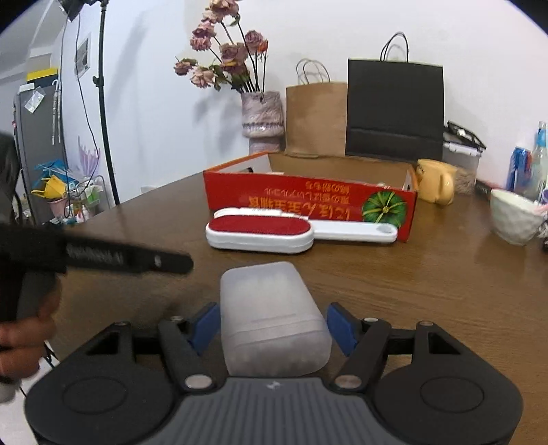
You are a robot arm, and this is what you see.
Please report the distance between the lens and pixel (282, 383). Depth: 56 millimetres.
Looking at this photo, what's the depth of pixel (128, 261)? Depth: 125 millimetres.
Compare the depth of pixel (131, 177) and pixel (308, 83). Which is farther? Pixel (131, 177) is more distant.
